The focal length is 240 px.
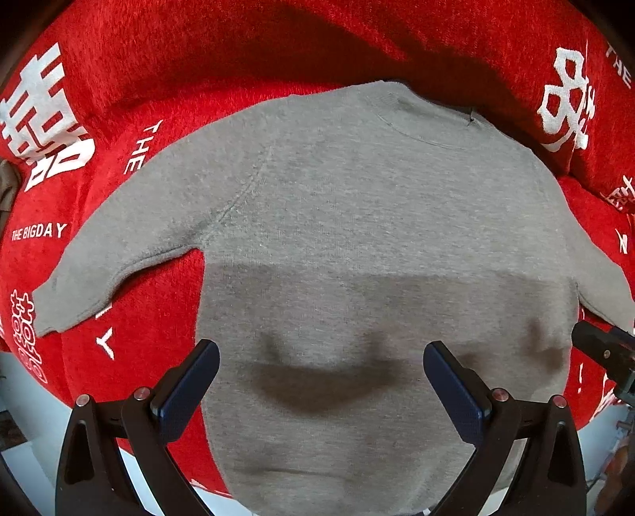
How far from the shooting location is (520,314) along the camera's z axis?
190 mm

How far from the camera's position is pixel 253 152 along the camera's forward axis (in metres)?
0.209

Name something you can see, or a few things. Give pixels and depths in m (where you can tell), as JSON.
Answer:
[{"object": "small grey knit sweater", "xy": [357, 222], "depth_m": 0.200}, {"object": "red blanket", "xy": [199, 60]}]

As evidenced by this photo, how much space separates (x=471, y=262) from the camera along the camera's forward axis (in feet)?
0.649

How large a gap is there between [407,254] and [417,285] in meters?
0.027

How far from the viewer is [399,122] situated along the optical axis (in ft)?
0.709

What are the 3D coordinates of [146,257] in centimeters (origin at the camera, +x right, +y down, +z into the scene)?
(-16.2, -1.3, 18.8)

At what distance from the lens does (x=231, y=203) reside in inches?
7.87

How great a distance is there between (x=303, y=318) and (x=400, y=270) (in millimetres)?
88

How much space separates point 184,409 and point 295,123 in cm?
24.7

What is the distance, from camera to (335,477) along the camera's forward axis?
0.164 meters

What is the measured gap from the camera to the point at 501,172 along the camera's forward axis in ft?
0.698

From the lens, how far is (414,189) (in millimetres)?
205

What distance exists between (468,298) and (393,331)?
7.9 centimetres

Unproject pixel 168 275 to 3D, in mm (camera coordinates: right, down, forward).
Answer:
(-139, 5, 196)
